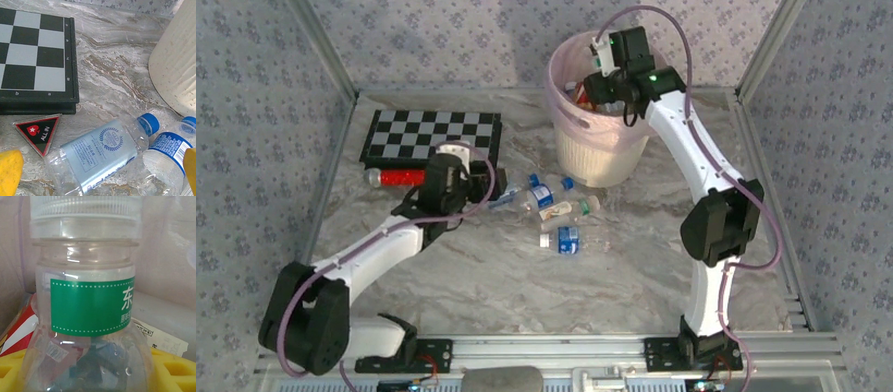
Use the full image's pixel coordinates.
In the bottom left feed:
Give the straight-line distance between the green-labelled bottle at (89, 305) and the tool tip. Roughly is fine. roughly 4 centimeters
